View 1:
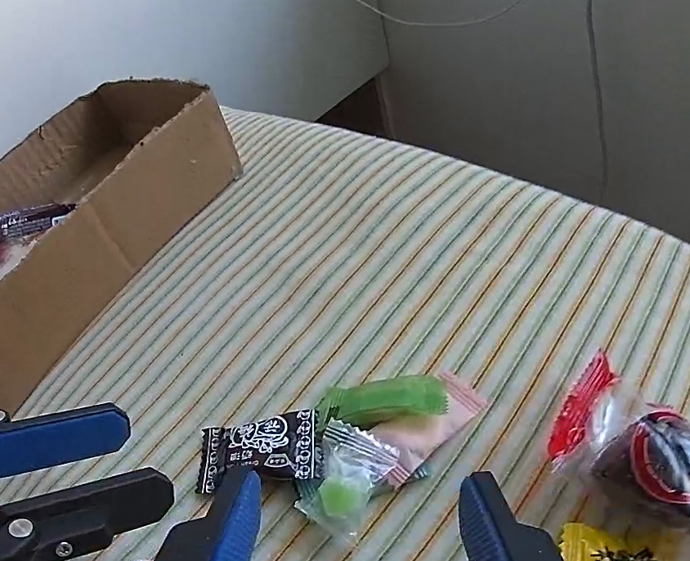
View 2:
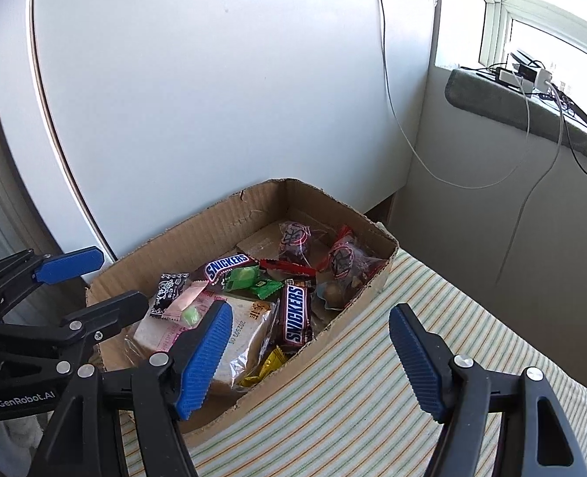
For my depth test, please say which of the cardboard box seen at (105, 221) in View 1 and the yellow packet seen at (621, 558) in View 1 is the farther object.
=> The cardboard box
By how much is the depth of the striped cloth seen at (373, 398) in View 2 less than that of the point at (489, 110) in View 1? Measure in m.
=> 0.426 m
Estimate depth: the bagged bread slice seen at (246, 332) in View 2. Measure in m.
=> Roughly 0.191 m
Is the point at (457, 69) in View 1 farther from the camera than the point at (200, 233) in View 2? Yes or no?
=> Yes
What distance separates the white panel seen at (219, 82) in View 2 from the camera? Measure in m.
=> Roughly 0.217 m
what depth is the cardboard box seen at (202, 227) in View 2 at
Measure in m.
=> Roughly 0.273 m
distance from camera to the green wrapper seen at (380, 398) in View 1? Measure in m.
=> Roughly 0.173 m
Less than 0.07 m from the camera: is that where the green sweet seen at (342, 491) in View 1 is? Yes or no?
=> No
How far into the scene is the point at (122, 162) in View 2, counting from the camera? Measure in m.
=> Roughly 0.195 m
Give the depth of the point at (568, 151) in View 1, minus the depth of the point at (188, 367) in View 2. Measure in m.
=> 0.494 m
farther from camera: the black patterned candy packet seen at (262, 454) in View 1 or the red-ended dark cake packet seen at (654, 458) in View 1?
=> The black patterned candy packet
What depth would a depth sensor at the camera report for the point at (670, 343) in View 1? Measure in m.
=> Roughly 0.171 m
